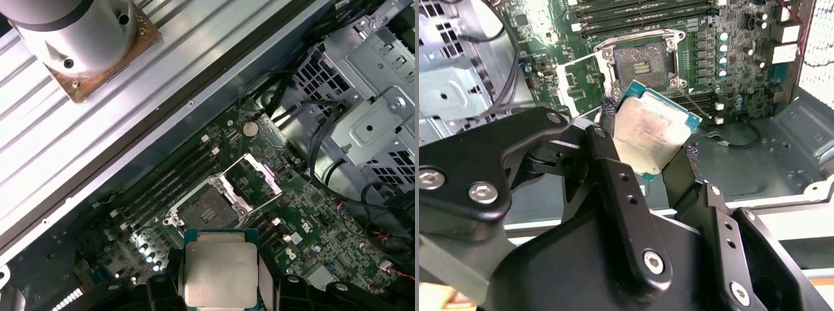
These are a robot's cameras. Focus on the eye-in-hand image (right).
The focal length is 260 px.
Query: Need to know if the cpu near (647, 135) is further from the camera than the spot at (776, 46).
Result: no
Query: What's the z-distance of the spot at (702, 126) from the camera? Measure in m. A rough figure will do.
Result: 0.34 m
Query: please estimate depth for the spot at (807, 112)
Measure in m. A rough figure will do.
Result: 0.25 m
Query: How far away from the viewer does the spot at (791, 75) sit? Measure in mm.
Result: 280 mm
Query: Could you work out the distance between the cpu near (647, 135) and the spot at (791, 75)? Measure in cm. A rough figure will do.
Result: 23 cm
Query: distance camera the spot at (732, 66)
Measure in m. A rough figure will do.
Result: 0.30 m
